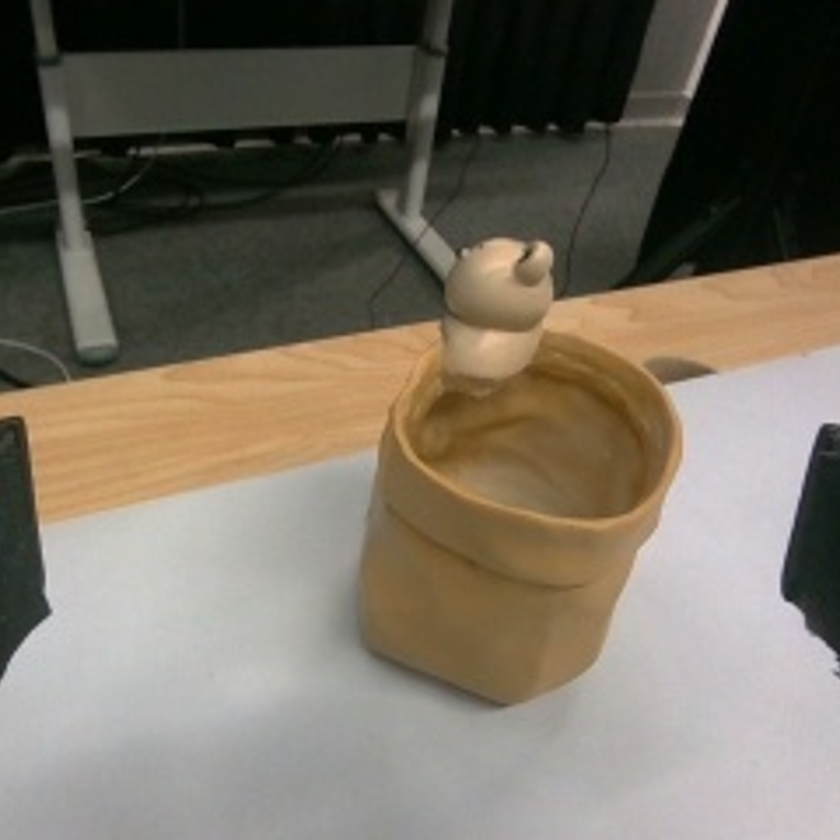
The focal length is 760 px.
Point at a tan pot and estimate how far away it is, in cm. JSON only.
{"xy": [523, 474], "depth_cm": 23.0}
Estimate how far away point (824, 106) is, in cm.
102.5
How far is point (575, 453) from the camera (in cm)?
21.9
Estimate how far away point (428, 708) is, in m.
0.21
